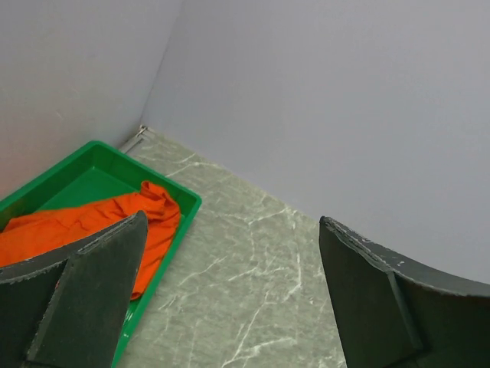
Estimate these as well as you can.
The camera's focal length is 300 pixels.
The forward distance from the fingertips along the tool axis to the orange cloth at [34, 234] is 13.9 cm.
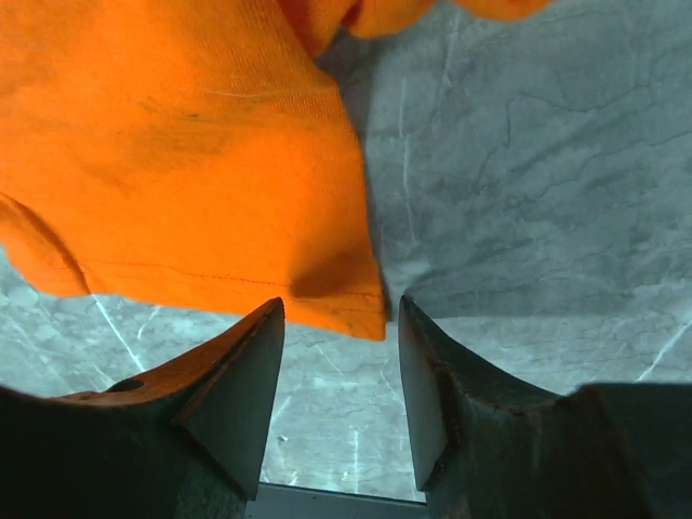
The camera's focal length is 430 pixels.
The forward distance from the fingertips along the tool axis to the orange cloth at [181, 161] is 2.0 cm.
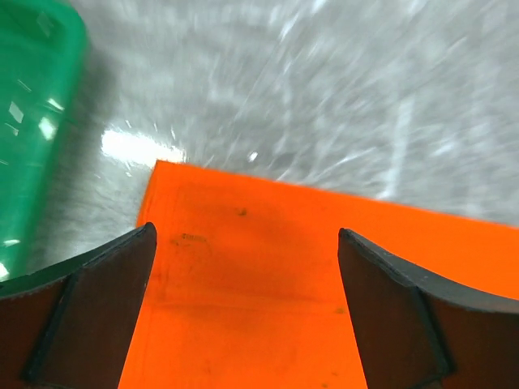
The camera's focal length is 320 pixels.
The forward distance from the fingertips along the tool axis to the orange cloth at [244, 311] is 1.8 cm.
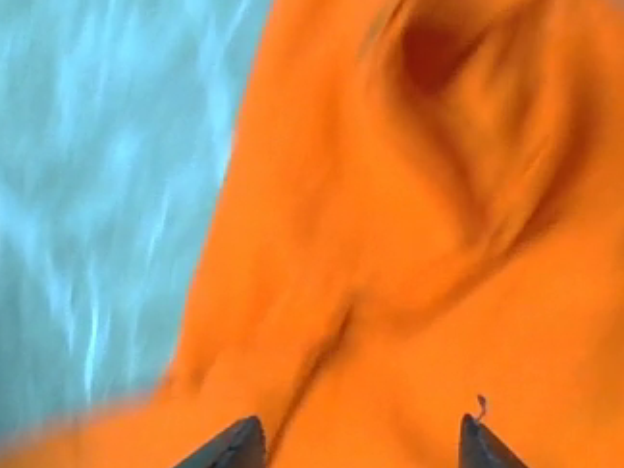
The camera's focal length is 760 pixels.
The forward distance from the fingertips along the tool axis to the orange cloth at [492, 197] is 9.1 cm.
